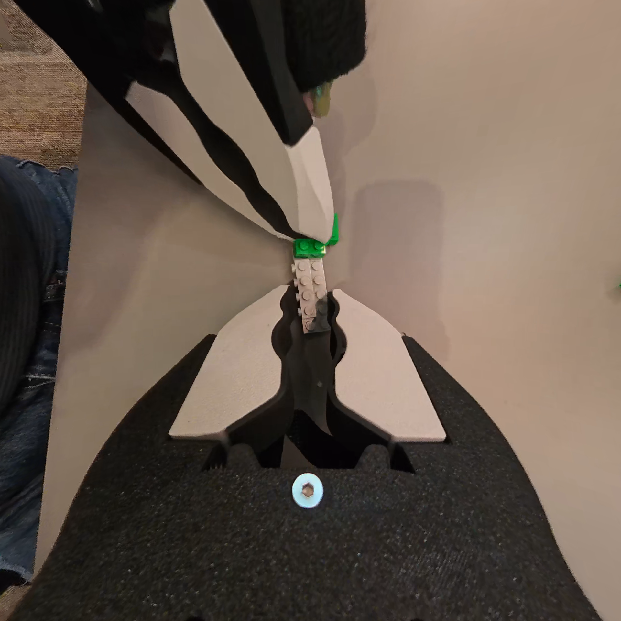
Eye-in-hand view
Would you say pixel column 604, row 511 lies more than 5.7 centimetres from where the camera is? yep
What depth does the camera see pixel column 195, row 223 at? 15.6 centimetres
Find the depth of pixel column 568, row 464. 13.3 centimetres
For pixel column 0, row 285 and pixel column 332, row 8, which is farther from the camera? pixel column 0, row 285
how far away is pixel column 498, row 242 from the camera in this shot 14.2 centimetres
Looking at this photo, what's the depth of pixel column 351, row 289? 14.7 centimetres
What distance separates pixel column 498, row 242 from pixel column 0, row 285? 29.6 centimetres
